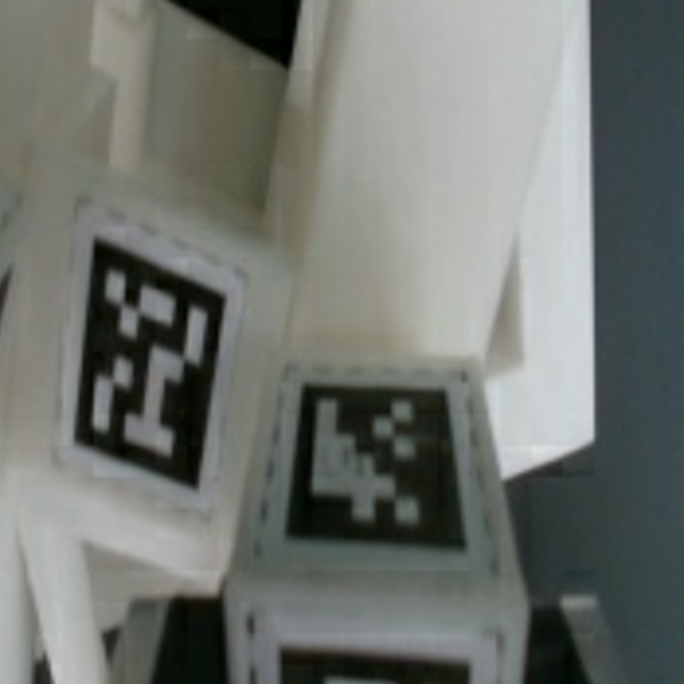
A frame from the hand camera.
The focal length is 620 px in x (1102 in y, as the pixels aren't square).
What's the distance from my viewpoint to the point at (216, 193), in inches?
7.4
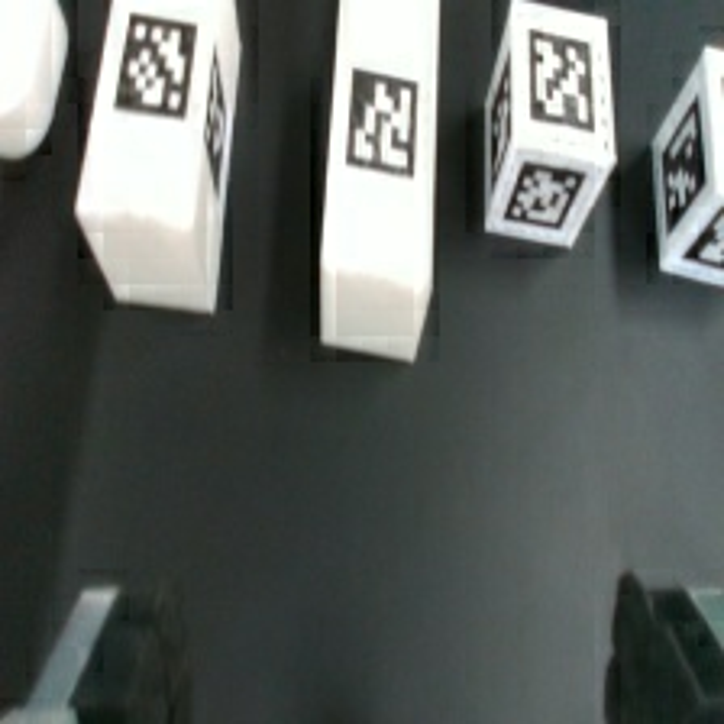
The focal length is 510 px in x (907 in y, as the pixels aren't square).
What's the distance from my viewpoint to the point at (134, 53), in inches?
5.7
